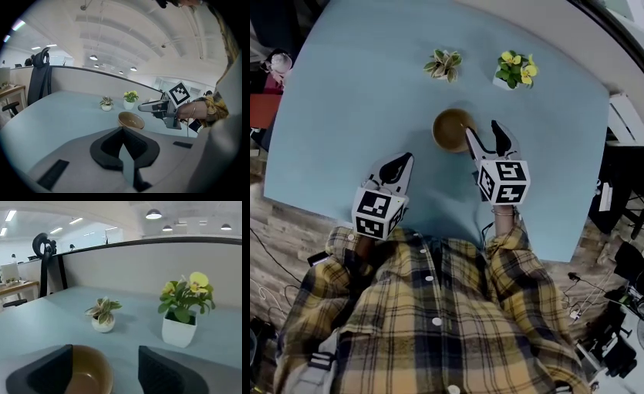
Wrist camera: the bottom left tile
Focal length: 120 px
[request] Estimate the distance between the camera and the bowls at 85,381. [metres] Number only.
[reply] 0.163
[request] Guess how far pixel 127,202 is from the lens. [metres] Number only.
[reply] 4.062
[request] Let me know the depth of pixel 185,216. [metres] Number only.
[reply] 4.195
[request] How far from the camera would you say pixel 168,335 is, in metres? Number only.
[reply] 0.246
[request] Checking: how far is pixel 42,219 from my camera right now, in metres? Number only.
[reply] 3.320
